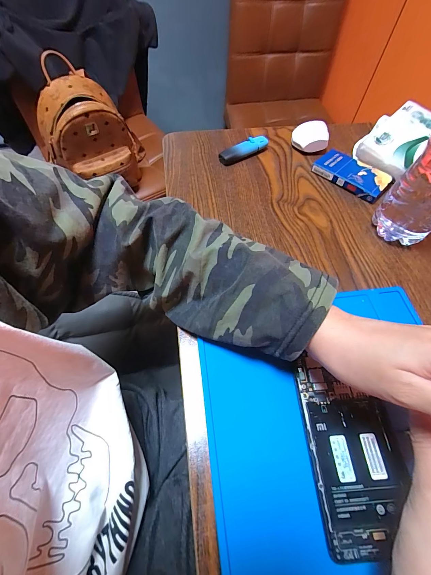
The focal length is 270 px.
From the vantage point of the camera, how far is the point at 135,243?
0.823 ft

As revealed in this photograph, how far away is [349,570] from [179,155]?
0.48 meters

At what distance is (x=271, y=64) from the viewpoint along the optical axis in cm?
106.1

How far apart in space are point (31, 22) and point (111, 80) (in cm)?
23.4

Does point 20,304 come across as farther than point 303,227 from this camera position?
No

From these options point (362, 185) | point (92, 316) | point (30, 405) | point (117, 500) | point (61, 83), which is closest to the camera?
point (30, 405)

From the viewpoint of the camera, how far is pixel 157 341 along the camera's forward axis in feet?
1.71

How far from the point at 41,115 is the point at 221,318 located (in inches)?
27.25

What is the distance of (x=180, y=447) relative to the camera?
41.4 centimetres

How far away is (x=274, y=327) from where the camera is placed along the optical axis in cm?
20.6

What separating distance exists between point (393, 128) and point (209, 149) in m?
0.28

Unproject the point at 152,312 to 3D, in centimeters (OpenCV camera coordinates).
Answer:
(-11.9, 4.7, 51.1)

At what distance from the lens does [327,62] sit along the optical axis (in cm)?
104.3

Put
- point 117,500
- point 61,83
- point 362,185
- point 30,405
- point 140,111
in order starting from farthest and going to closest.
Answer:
point 140,111 → point 61,83 → point 362,185 → point 117,500 → point 30,405

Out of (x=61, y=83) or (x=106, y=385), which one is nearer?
(x=106, y=385)

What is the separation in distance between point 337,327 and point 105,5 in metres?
1.09

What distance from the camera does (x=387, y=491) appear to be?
0.662 feet

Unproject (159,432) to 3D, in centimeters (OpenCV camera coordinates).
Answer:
(-8.7, 22.6, 42.1)

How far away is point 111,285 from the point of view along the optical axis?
274 mm

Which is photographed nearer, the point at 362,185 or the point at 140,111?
the point at 362,185

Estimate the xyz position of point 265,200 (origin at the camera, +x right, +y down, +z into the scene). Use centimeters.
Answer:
(6.8, -12.0, 37.2)

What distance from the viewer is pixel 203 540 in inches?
7.45

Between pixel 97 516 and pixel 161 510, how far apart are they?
0.09 meters
